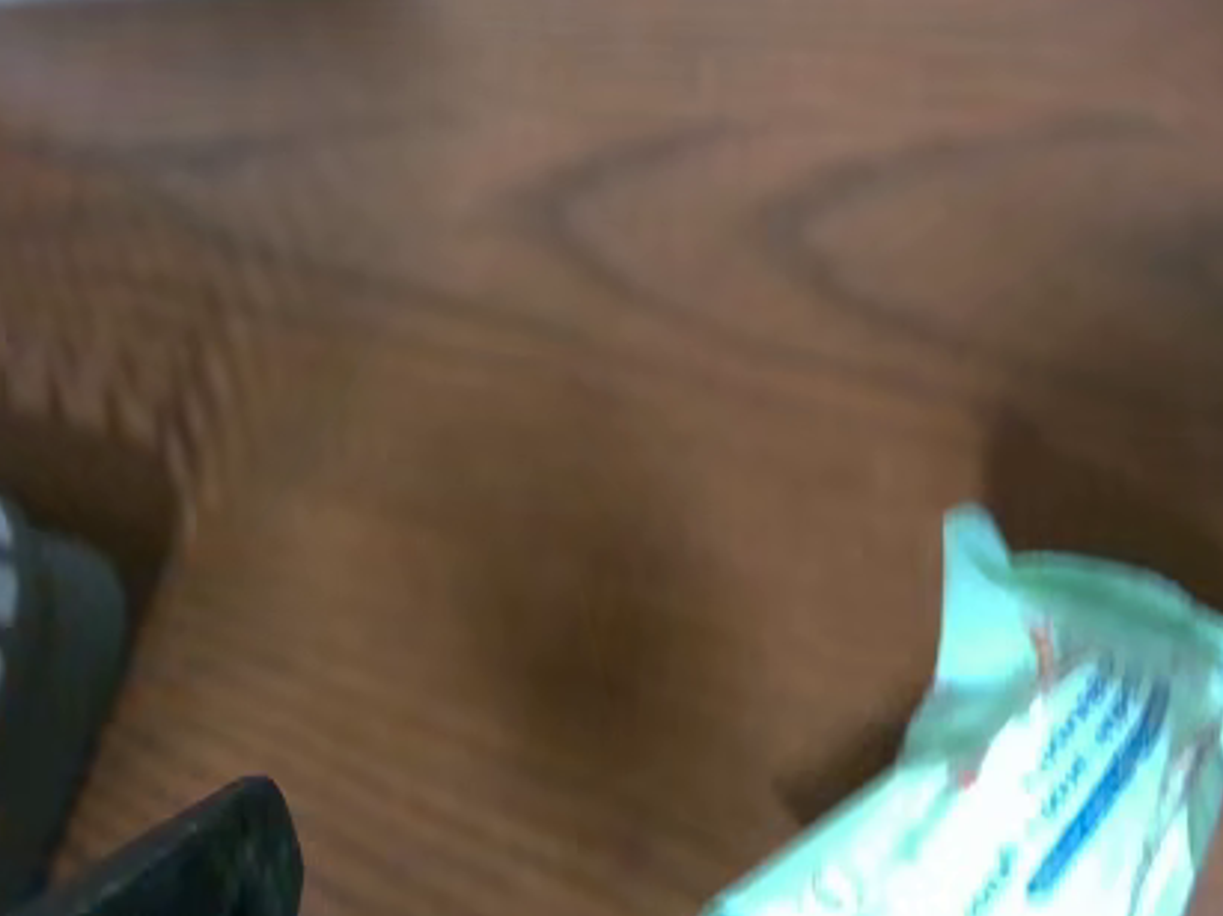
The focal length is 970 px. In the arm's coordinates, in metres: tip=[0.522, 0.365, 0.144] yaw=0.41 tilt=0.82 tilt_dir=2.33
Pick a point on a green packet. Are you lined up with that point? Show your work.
Green packet: pixel (968, 908)
Spot straight below the gripper: (945, 838)
Error right in the image ≈ 0.003 m
Error up in the image ≈ -0.012 m
Image right, in the arm's axes = (cos(yaw), sin(yaw)) = (cos(0.41), sin(0.41)) = (0.917, 0.399)
Image up, in the arm's axes = (-sin(yaw), cos(yaw)) = (-0.399, 0.917)
Move = error right × image right + error up × image up = 0.003 × (0.917, 0.399) + (-0.012) × (-0.399, 0.917) = (0.008, -0.010) m
New position = tip + move = (0.522, 0.365) + (0.008, -0.010) = (0.530, 0.355) m
Distance to move = √(0.008² + (-0.010)²) = 0.013 m
Lined up (within 0.02 m)? 0.013 < 0.02, so yes
